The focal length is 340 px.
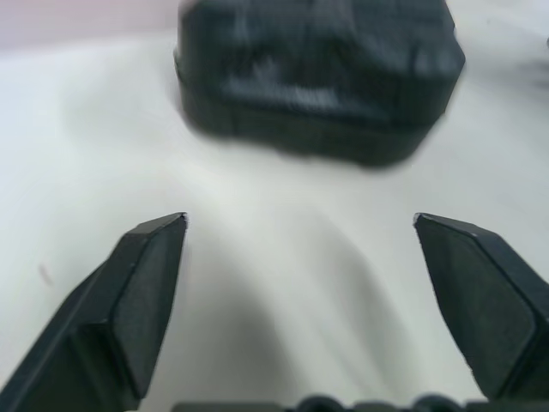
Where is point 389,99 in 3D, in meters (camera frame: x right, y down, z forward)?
(0.055, -0.051, 0.162)

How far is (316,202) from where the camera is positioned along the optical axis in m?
0.158

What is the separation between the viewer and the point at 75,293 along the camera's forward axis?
2.51 inches

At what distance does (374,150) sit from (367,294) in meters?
0.079

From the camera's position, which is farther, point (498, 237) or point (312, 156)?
point (312, 156)

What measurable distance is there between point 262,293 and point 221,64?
0.105 metres

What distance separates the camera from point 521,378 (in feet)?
0.206

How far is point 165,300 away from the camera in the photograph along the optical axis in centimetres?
8.3

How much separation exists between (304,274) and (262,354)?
0.035 meters

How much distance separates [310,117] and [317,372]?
0.112 meters

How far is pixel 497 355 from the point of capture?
0.068 m

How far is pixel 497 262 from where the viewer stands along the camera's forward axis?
0.225 ft

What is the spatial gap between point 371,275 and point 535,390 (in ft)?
0.245

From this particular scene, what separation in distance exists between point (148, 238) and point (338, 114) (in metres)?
0.118

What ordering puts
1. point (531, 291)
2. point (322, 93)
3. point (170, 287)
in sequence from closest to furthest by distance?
point (531, 291) → point (170, 287) → point (322, 93)

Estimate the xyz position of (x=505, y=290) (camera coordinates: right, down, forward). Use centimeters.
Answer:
(4.4, 1.6, 6.5)

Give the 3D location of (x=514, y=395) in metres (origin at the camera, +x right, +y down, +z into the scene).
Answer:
(0.045, 0.036, 0.064)

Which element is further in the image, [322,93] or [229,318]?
[322,93]

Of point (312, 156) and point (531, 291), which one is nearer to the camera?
point (531, 291)

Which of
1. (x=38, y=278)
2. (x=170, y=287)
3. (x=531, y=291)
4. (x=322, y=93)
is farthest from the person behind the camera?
(x=322, y=93)

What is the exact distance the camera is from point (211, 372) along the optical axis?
3.90 inches

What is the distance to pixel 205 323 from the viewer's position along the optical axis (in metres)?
0.111

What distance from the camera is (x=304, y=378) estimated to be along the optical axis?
0.350 ft
